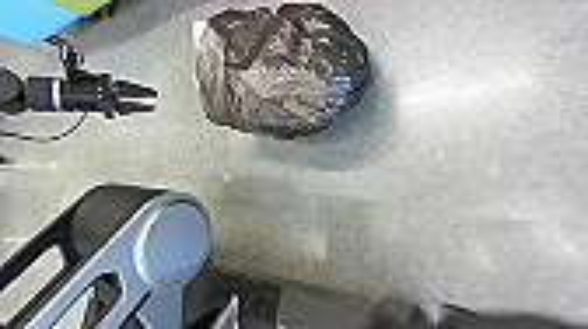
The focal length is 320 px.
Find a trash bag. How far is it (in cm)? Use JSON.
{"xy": [281, 75], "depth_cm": 56.1}
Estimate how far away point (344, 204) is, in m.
0.679
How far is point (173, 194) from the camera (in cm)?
43.0
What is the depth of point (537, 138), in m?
0.513
